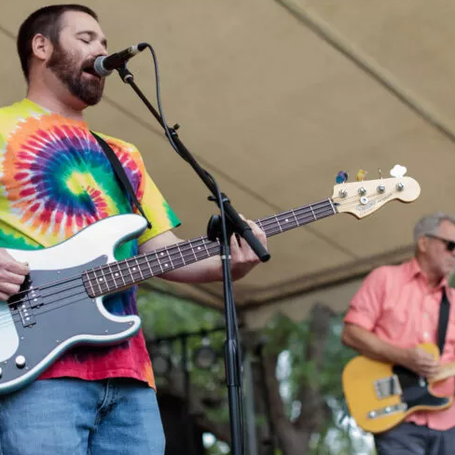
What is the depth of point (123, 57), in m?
2.372
